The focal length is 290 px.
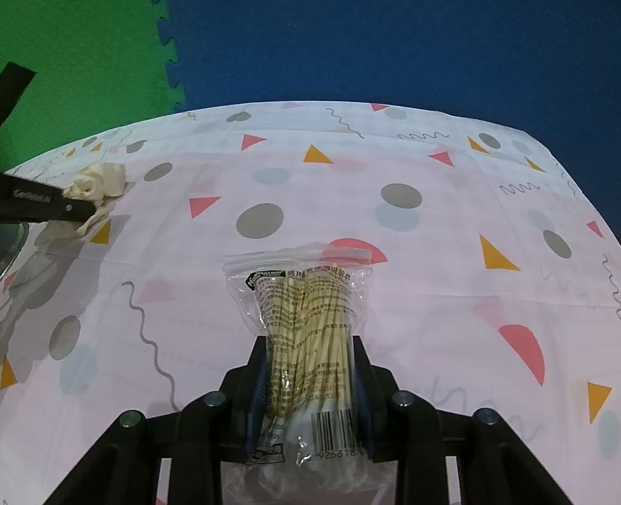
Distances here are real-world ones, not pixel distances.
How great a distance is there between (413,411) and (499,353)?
0.083 metres

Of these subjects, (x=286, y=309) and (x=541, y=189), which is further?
(x=541, y=189)

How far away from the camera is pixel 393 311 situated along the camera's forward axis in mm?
135

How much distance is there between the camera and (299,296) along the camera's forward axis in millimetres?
120

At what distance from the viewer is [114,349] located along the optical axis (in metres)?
0.120

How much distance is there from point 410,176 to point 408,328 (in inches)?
5.44

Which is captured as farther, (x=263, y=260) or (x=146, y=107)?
(x=146, y=107)

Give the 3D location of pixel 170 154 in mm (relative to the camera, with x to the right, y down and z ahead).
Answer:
(-148, -107, 267)

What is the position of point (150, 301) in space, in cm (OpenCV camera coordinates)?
(-9.1, 2.7, 14.1)

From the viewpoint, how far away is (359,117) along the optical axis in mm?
301

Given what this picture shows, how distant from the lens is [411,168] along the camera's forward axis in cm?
22.8

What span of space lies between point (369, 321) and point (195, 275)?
9.8cm

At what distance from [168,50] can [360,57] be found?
26.9 cm

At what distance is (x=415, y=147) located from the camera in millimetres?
256

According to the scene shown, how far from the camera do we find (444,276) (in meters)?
0.148

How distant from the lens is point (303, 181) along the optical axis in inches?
8.40

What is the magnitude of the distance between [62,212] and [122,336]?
0.403 feet

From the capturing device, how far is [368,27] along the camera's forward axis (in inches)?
10.54

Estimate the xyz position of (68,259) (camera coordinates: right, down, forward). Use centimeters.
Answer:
(-19.2, 0.2, 16.7)

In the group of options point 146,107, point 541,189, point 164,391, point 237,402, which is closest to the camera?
point 237,402

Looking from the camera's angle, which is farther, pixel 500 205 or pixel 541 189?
pixel 541 189

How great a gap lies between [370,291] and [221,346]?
7.9 cm

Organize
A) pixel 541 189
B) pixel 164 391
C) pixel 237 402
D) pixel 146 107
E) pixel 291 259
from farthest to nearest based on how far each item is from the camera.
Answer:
pixel 146 107 → pixel 541 189 → pixel 291 259 → pixel 164 391 → pixel 237 402
